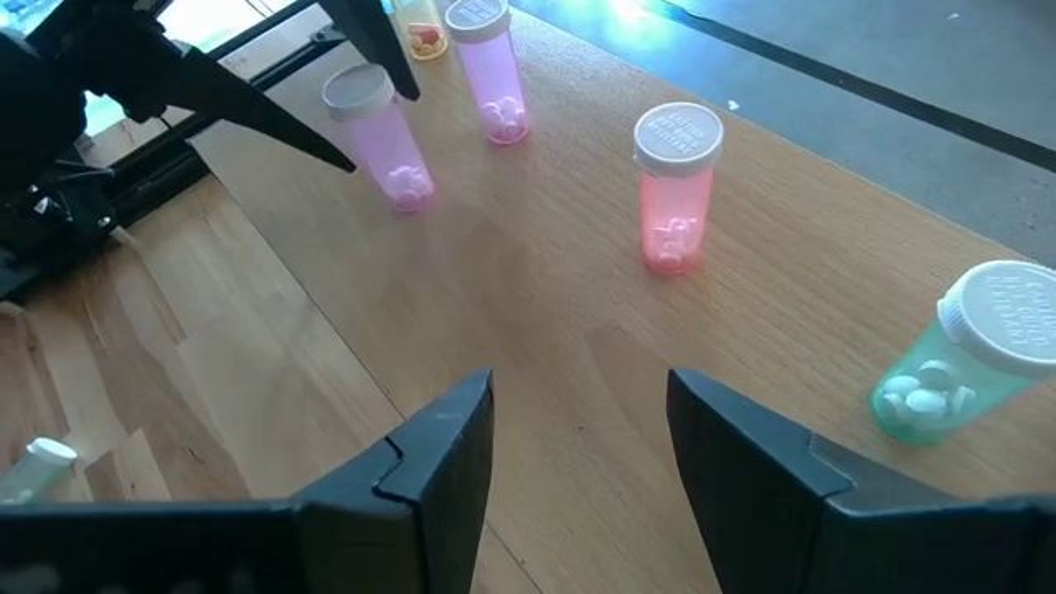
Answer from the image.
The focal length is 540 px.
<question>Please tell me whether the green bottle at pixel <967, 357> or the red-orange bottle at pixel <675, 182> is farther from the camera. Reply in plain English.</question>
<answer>Ranking the green bottle at pixel <967, 357> and the red-orange bottle at pixel <675, 182> by depth, the farther comes out as the red-orange bottle.</answer>
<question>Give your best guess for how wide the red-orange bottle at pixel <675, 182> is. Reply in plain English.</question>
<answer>The red-orange bottle at pixel <675, 182> is approximately 2.3 cm in width.</answer>
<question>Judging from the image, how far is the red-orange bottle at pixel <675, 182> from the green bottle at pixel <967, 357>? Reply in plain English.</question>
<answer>The estimated distance from the green bottle at pixel <967, 357> to the red-orange bottle at pixel <675, 182> is 8.6 cm.</answer>
